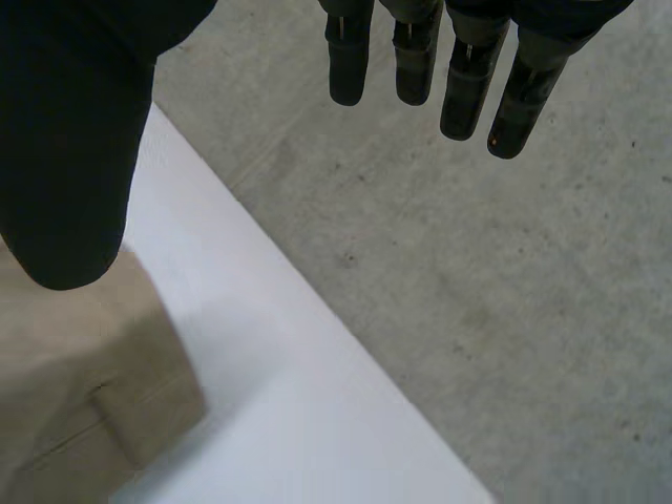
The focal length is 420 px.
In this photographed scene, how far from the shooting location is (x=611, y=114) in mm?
512

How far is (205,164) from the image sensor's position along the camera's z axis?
66.0 cm

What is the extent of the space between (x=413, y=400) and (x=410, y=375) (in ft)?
0.129

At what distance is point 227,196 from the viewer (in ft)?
2.092

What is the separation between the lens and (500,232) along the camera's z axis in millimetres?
563

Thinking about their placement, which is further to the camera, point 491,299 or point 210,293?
point 491,299

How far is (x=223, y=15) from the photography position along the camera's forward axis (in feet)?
2.071

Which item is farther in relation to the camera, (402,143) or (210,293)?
(402,143)

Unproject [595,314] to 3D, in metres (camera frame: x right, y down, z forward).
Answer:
(0.349, 0.087, 0.544)

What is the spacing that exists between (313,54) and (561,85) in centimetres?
33.8

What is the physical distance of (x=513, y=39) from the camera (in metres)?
0.531

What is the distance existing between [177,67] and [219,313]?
45.6 centimetres

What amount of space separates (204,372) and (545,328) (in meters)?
0.456

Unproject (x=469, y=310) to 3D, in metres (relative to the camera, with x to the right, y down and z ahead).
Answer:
(0.195, 0.088, 0.586)

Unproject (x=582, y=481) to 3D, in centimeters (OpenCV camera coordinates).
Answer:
(34.9, 32.6, 57.2)

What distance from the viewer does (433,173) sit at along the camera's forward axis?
578mm

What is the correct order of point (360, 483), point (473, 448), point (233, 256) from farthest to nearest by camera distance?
1. point (473, 448)
2. point (233, 256)
3. point (360, 483)

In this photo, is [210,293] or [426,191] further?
[426,191]

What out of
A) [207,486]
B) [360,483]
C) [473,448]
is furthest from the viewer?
[473,448]

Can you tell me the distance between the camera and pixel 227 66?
0.640 m

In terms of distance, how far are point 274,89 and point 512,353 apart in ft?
1.699

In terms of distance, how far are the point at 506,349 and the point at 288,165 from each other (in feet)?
1.362

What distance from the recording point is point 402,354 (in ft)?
2.033
